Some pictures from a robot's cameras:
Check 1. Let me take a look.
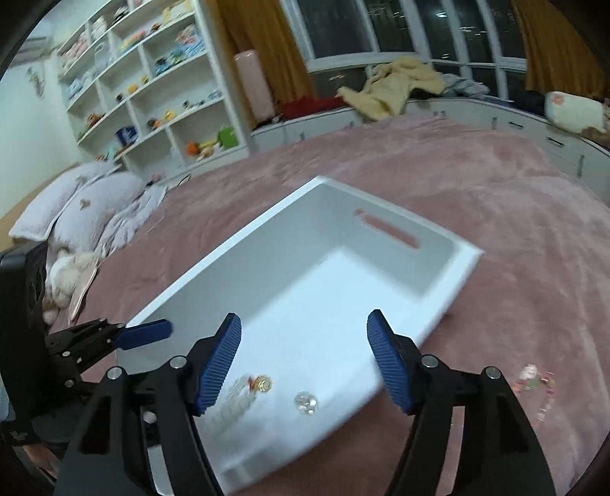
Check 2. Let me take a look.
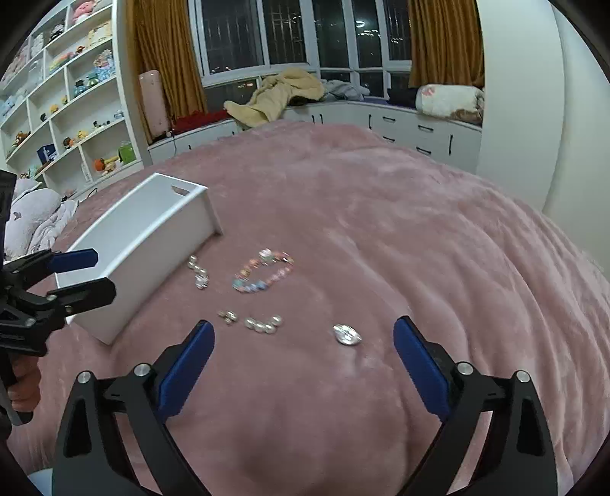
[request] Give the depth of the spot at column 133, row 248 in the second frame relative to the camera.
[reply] It's 24.8 cm away.
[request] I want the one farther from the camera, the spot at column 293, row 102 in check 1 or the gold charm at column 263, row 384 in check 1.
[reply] The spot at column 293, row 102 in check 1 is the more distant one.
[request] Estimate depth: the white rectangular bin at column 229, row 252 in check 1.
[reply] Roughly 21.3 cm from the viewpoint.
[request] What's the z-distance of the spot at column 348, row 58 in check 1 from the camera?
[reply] 153.1 cm, roughly.
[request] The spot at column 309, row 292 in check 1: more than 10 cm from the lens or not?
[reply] Yes
